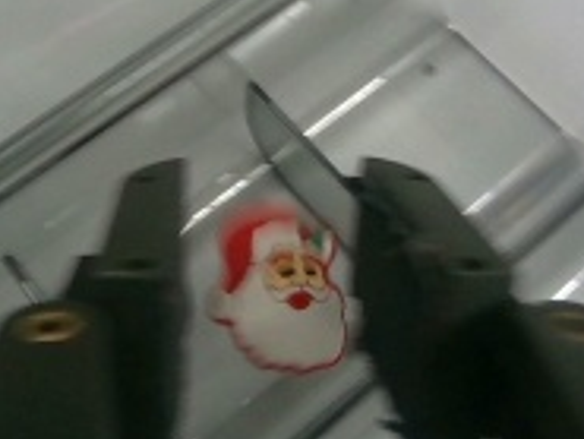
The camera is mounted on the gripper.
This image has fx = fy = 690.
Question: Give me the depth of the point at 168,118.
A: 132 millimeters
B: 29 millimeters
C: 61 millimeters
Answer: A

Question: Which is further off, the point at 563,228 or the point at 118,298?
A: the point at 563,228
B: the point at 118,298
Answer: A

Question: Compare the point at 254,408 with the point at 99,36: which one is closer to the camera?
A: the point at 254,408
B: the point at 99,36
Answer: A

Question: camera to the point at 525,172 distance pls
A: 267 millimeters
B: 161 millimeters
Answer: B

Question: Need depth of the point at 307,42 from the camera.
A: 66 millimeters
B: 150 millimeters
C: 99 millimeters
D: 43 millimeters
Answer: B

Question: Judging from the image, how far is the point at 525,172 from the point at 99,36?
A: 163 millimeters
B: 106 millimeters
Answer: B

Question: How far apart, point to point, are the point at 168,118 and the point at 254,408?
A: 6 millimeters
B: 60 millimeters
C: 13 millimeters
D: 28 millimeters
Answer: B

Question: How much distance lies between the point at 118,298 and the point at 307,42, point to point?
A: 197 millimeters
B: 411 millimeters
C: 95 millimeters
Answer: C

